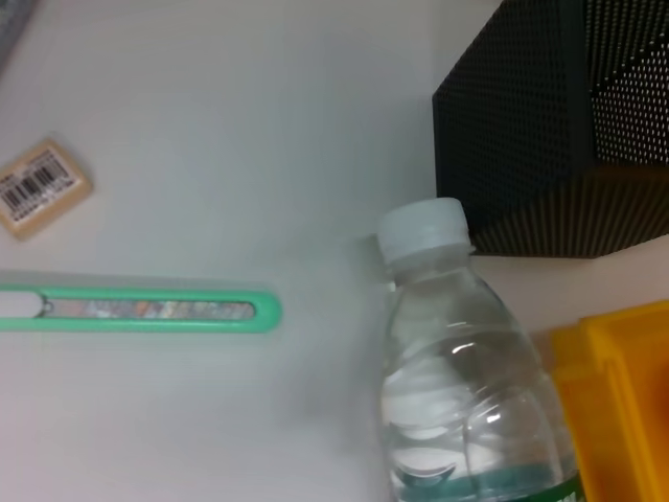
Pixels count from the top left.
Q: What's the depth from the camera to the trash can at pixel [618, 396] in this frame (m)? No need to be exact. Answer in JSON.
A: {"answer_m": 0.19}
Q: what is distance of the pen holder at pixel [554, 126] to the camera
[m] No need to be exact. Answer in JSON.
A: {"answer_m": 0.17}
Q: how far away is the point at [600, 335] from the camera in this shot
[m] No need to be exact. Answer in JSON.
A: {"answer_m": 0.20}
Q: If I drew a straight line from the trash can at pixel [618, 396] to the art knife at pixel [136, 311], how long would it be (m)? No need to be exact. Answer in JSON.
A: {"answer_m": 0.16}
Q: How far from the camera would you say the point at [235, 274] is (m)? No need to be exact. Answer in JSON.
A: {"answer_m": 0.24}
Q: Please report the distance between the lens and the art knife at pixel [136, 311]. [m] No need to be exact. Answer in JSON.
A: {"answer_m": 0.22}
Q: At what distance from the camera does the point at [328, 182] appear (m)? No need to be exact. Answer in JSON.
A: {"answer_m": 0.25}
